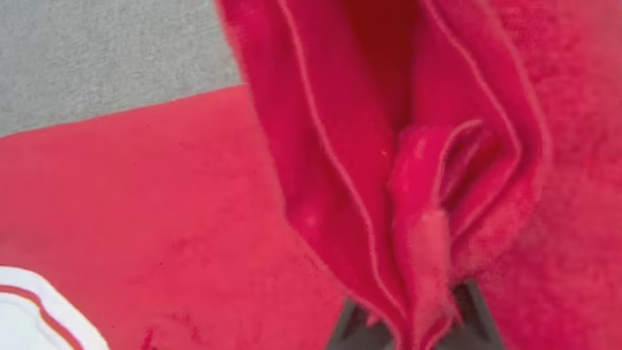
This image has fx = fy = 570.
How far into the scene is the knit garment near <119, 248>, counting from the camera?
Around 231 mm.
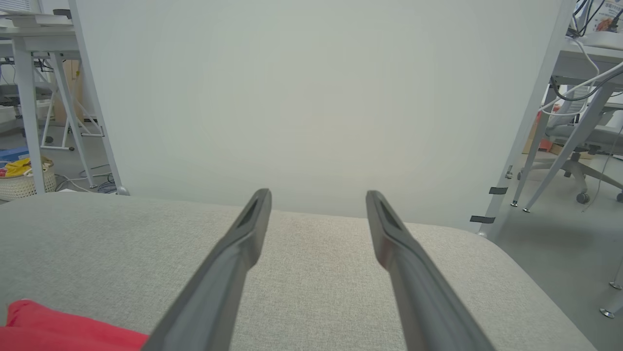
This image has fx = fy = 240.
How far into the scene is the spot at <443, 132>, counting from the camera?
Around 596 mm.
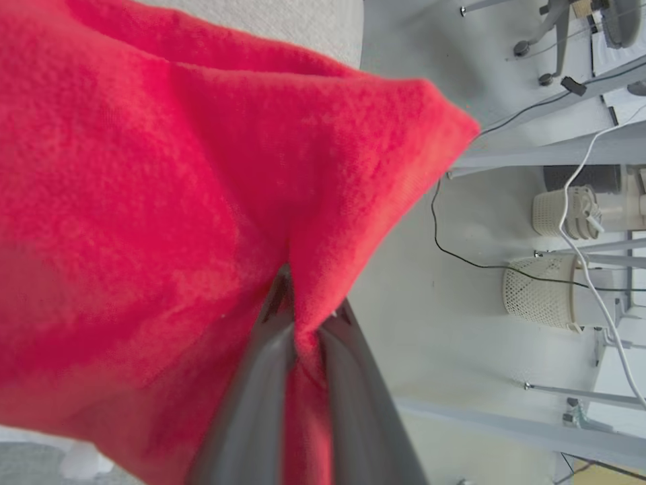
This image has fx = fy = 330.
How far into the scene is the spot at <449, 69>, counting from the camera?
Around 1229 mm.
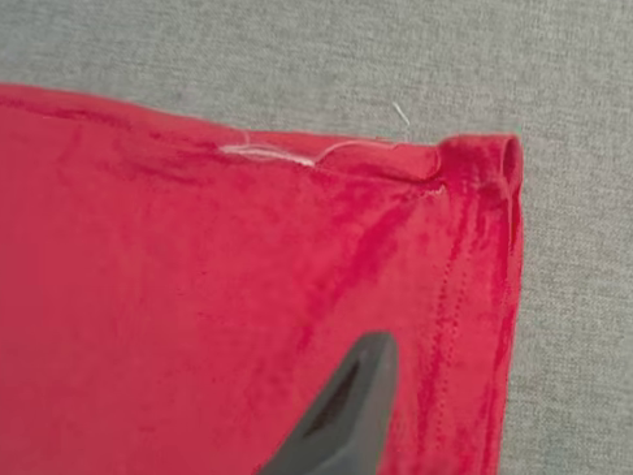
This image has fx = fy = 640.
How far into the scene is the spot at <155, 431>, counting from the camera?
Around 183 mm.
